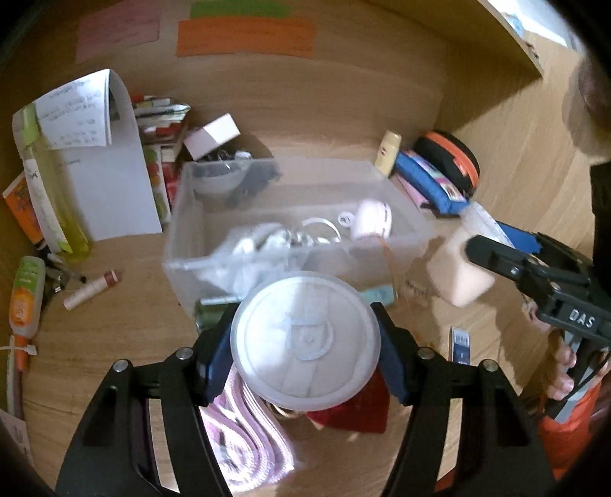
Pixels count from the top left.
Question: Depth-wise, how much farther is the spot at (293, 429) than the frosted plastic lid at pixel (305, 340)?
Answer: Around 4.9 cm

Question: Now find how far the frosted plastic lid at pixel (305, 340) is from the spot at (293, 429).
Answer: Around 11.4 cm

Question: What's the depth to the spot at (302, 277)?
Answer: Around 11.0 cm

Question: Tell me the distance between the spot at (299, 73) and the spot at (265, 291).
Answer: Around 34.9 cm

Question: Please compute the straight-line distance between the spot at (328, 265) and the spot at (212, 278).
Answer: Around 9.9 cm

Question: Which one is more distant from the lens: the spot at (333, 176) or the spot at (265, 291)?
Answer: The spot at (333, 176)

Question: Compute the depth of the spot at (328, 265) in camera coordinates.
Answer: Around 20.4 cm

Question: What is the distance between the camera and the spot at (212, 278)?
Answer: Around 17.1 cm

